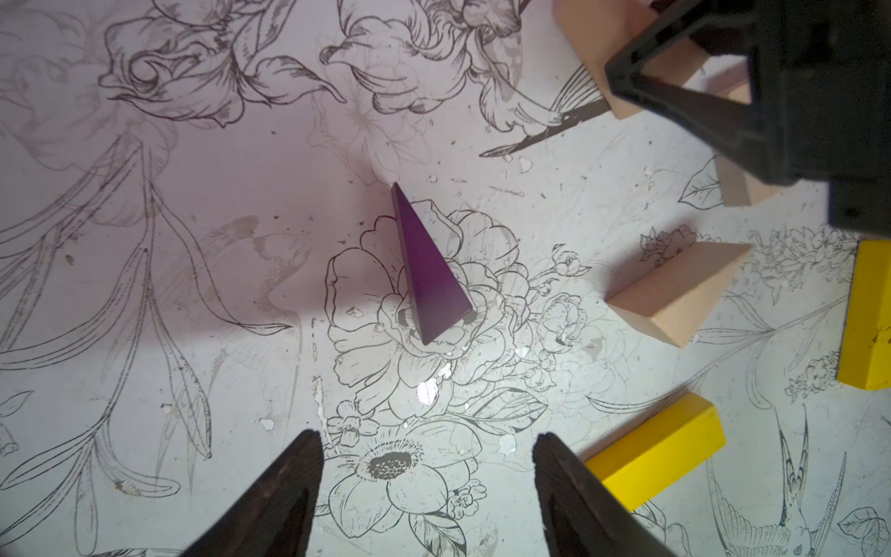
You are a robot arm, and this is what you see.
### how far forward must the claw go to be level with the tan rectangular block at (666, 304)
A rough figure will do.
7 cm forward.

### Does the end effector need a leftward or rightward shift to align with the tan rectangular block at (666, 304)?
Right, as far as I can tell.

